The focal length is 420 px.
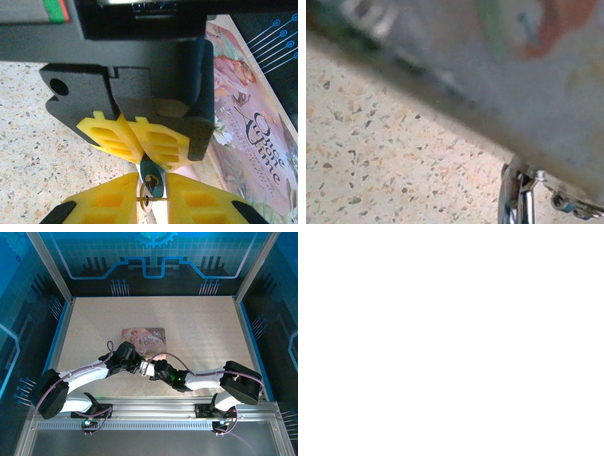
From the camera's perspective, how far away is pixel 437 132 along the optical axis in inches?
6.46

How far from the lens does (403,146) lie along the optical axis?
0.157 m

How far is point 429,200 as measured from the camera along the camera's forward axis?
180mm

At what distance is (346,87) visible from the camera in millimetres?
132

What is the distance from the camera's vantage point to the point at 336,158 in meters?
0.142

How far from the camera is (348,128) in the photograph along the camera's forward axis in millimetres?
139

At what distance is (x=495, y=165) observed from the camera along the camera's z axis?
19.6 cm

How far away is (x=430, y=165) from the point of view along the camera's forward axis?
0.170 meters
